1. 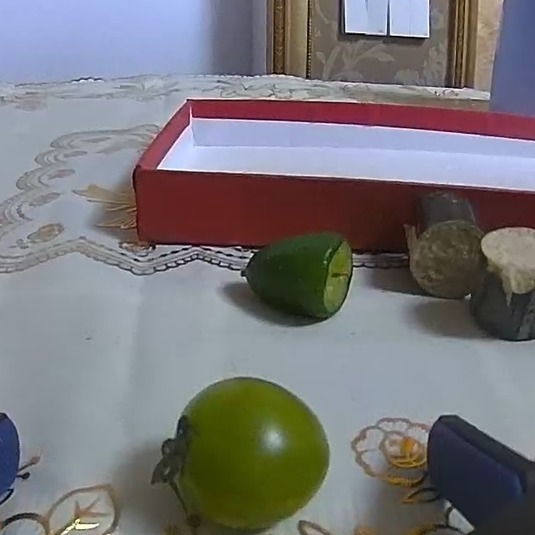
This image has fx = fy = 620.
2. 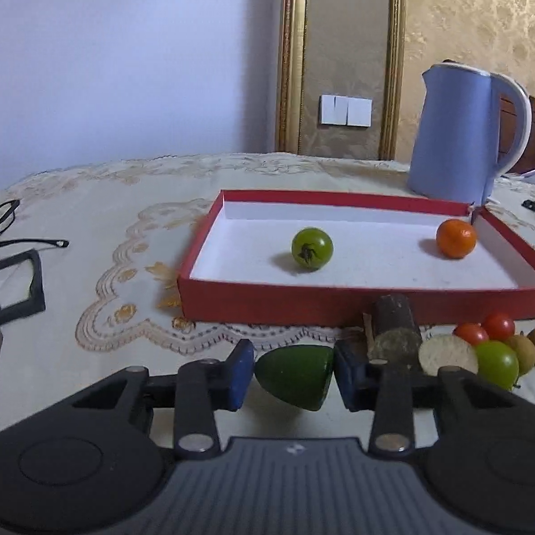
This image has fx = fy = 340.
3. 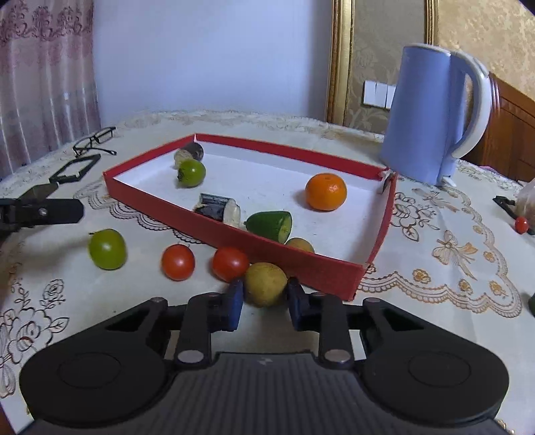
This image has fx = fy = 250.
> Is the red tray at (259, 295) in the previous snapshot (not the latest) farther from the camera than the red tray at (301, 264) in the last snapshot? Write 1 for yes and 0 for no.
1
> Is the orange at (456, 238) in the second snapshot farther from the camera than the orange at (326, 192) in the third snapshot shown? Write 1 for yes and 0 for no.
1
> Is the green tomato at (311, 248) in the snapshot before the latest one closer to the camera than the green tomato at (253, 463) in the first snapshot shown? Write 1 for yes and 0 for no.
0
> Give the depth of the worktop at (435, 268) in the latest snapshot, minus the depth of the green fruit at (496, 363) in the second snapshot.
35 millimetres
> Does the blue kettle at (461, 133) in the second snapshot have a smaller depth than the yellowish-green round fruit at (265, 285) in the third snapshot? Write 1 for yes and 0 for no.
0
